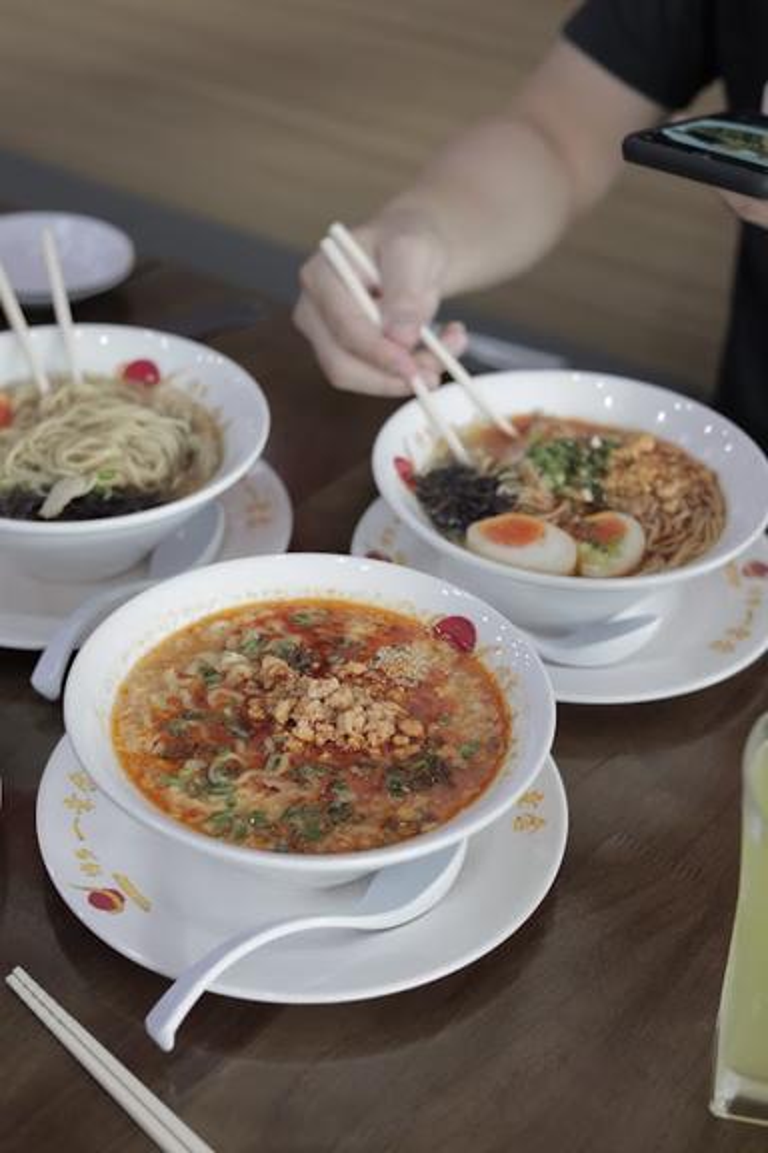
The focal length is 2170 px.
Query: Let me know the depth of the wooden chopsticks at (x=357, y=287). (Unit: centimetres)
Result: Around 122.4 cm
Query: Straight-line distance, the white ceramic spoon at (x=365, y=913) to the bowl of noodle soup at (x=309, y=713) in centimetres?
Result: Around 9.2 cm
Query: What distance separates the white ceramic bowl at (x=293, y=585) from the round white plate at (x=231, y=899) in centimetres?
Result: Around 16.2 cm
Query: What's the z-distance of the round white plate at (x=231, y=899) from the camera in centimetres?
Result: Around 88.3 cm
